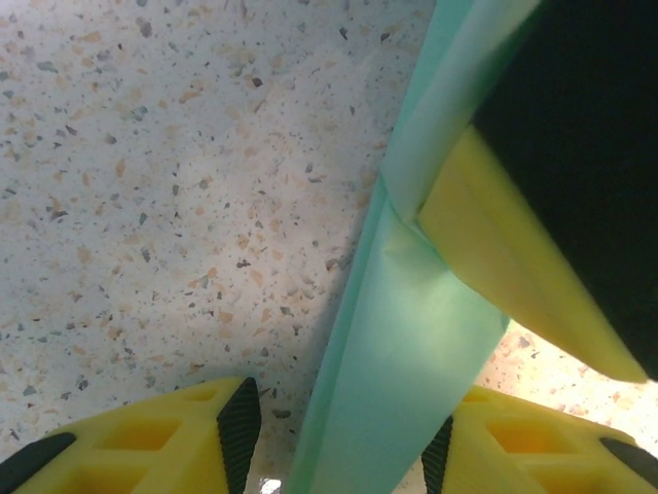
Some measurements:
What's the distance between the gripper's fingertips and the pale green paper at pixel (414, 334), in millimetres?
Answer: 24 mm.
